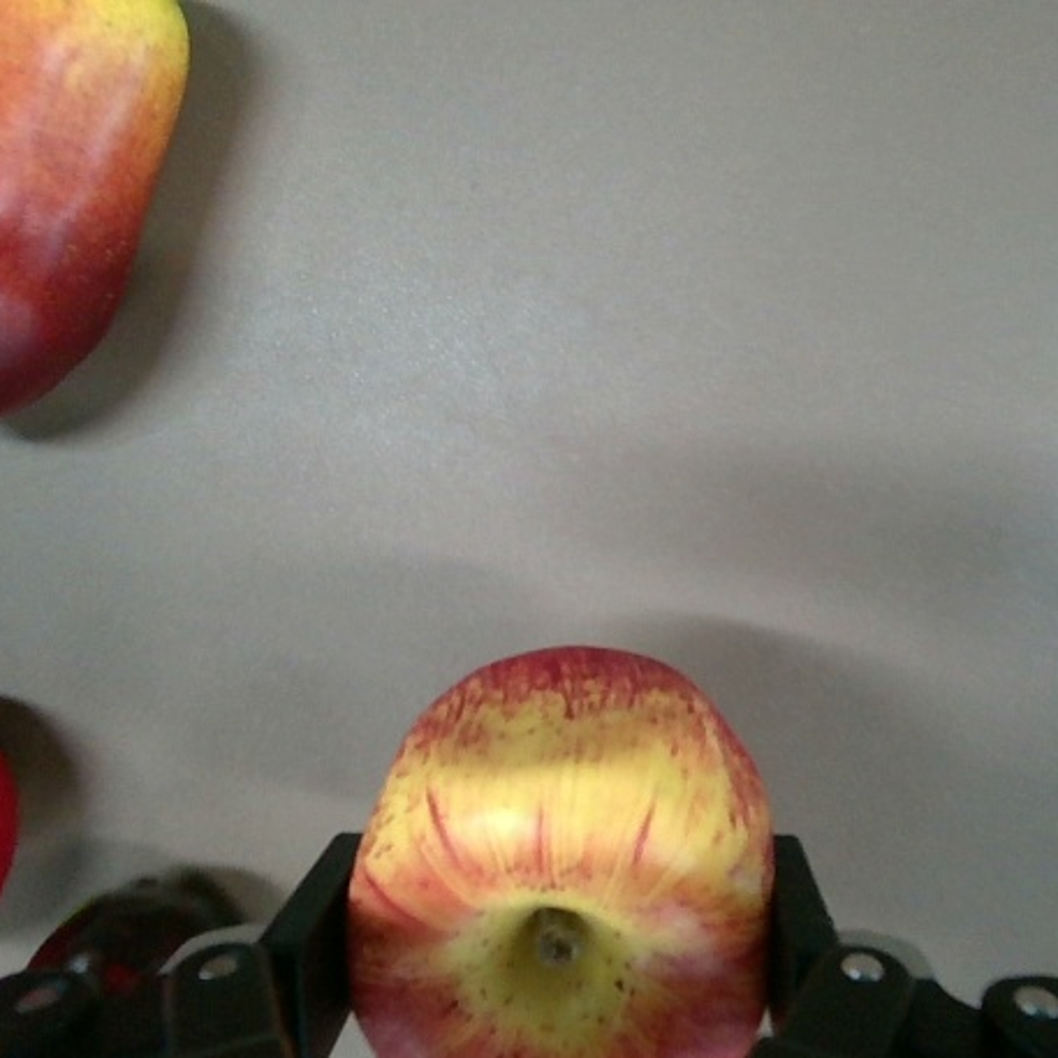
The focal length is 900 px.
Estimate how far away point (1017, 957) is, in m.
0.24
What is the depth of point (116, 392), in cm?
23.3
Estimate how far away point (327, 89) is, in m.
0.22
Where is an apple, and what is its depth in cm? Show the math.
Location: (559, 892)
Endpoints: (353, 878), (772, 878)
Size in pixels = 772 - 353 = 419 px
True size ≈ 5.9 cm
Distance = focal length × true size / size in pixels = 900 × 5.9 / 419 = 12.7 cm
